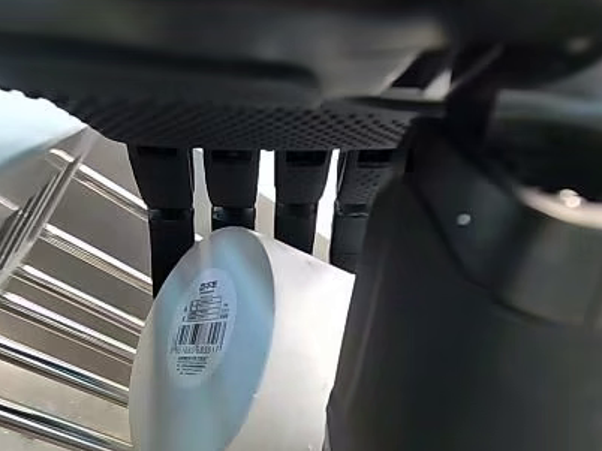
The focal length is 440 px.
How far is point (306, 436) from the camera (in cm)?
9.2
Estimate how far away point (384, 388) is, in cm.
5.7
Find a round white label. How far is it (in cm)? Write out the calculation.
Pixel: (199, 334)
Edges: (178, 380), (226, 275)
Size in the image = √((226 − 178)² + (380 − 275)²) = 115 px
True size ≈ 2.8 cm
Depth = focal length × true size ÷ size in the image = 440 × 2.8 ÷ 115 = 10.7 cm
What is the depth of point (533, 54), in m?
0.047
